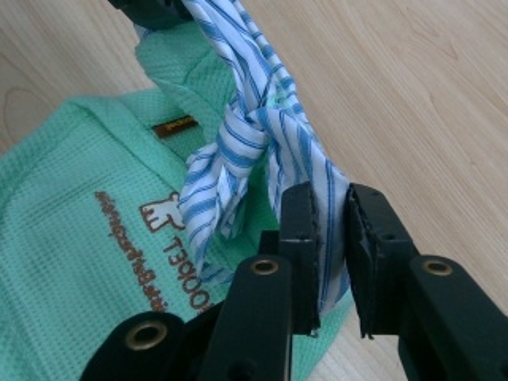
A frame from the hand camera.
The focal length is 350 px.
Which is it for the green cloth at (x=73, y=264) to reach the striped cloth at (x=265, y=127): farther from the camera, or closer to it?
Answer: Closer.
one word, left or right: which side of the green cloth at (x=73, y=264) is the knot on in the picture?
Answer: Right.
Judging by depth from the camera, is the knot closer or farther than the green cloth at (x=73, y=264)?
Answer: Closer.
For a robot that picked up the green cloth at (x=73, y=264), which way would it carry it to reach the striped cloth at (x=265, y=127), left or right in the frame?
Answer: Right.
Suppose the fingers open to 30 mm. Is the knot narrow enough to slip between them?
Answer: Yes.
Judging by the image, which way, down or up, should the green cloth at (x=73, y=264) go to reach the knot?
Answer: Up.
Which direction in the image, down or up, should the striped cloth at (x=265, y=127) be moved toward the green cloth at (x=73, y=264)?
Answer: Down.
